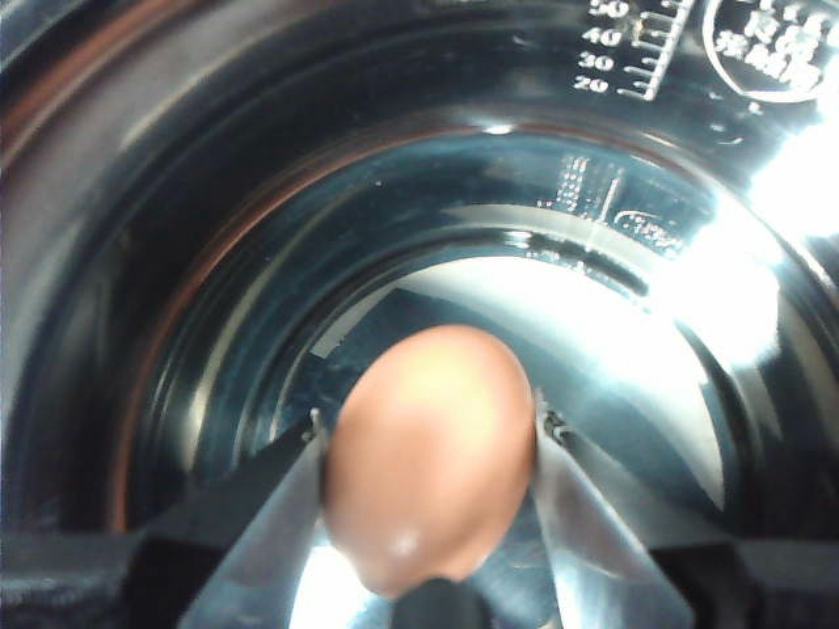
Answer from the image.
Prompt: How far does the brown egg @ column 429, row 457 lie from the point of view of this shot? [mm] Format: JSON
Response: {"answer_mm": 117}

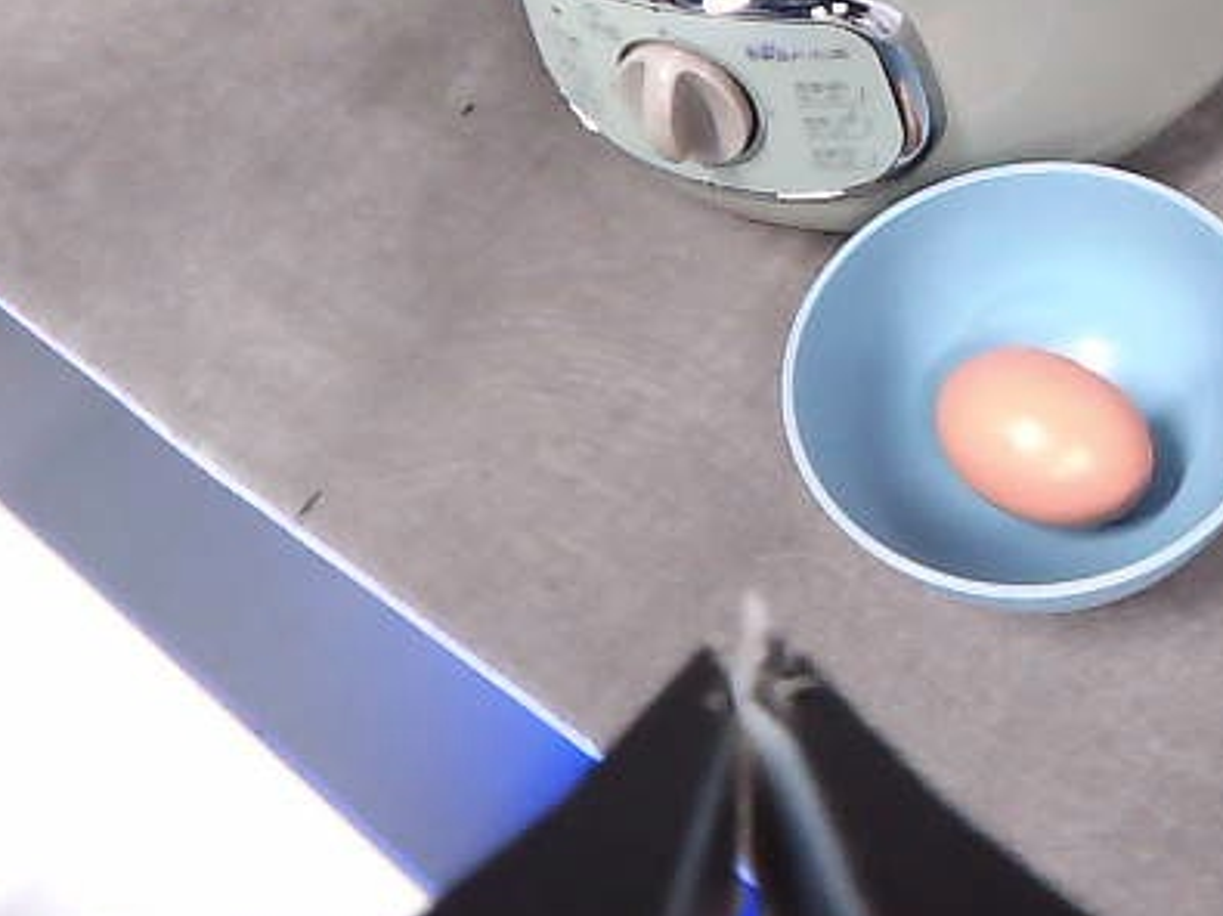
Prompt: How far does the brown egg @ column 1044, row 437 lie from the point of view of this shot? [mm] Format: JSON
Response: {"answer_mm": 346}

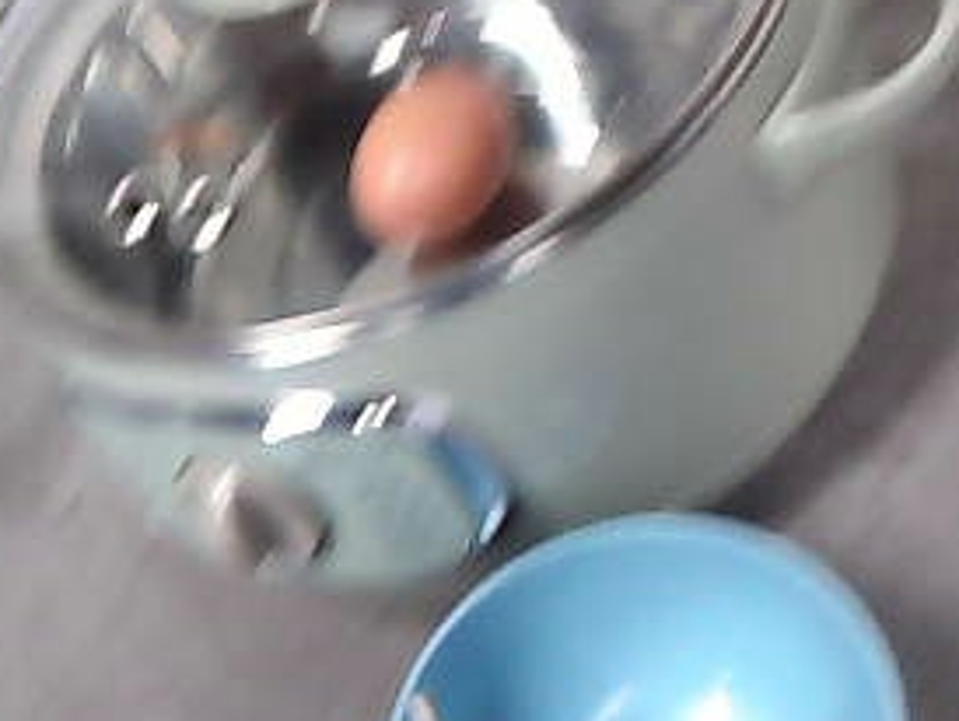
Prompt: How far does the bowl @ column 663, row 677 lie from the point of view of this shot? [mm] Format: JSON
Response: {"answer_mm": 404}

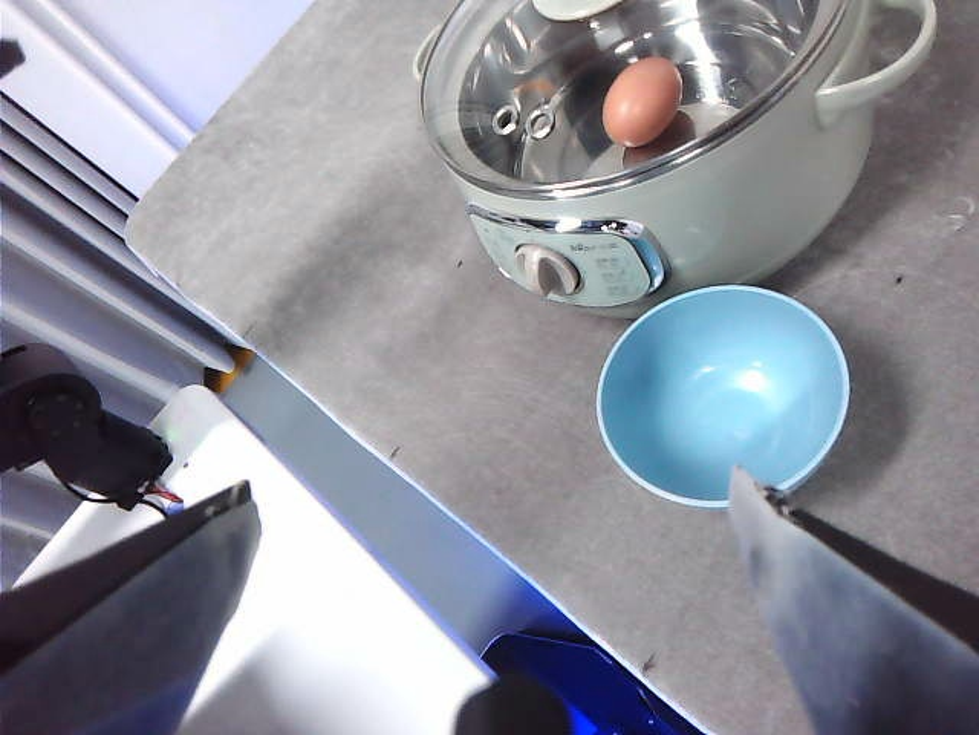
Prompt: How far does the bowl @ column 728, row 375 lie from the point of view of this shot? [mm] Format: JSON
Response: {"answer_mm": 387}

